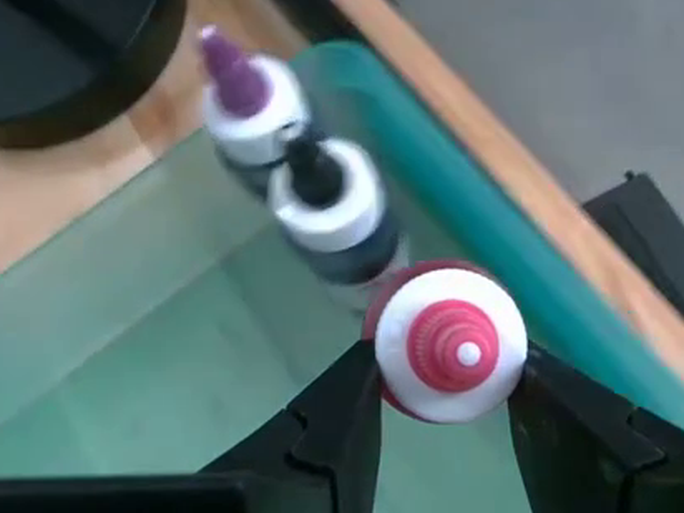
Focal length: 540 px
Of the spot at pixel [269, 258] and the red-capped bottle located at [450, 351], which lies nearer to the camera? the red-capped bottle located at [450, 351]
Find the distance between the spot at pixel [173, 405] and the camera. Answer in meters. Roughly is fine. 0.24 m
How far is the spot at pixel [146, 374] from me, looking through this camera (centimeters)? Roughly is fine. 24 cm
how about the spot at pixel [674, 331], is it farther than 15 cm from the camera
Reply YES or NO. YES
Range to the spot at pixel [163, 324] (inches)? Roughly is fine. 10 in
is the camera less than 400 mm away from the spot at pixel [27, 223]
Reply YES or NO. YES
